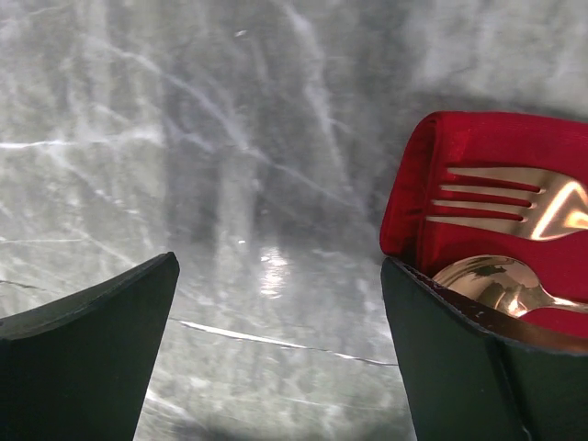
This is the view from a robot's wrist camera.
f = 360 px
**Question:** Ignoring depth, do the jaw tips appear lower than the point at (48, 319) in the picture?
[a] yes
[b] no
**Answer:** b

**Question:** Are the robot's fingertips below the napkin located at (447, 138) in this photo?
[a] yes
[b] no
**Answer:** a

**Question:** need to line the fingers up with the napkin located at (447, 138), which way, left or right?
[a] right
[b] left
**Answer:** a

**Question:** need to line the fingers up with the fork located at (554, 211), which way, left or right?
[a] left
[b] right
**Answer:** b

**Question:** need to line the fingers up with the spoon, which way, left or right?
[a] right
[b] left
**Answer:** a

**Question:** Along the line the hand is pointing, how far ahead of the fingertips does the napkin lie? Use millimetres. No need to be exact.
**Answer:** 14 millimetres

